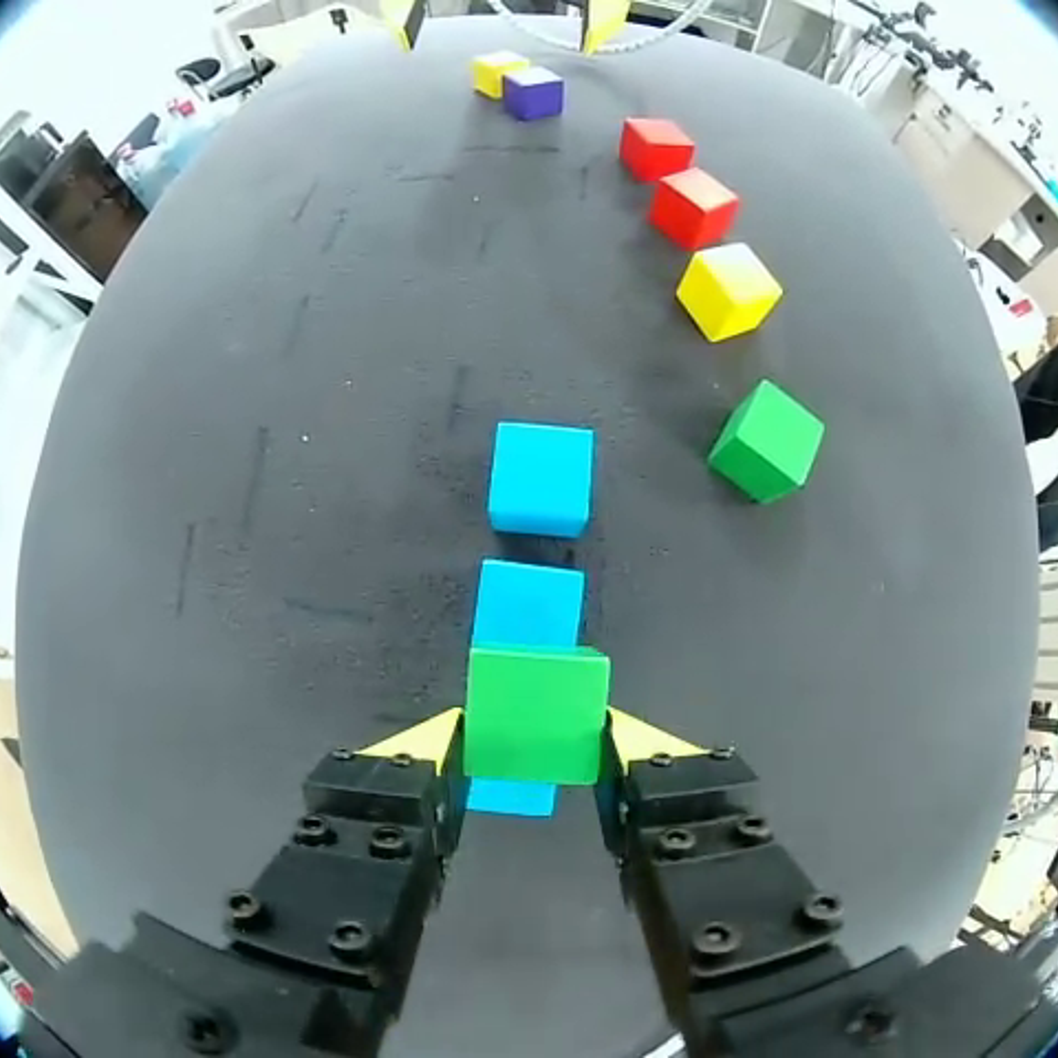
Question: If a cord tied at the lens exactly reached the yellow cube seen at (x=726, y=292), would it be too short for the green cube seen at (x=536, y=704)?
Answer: no

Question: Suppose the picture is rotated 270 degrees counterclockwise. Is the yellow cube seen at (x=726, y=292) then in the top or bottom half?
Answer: bottom

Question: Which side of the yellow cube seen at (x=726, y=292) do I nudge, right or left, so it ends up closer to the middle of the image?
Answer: right

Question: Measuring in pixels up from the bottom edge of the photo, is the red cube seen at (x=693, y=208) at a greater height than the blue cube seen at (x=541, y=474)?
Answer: yes

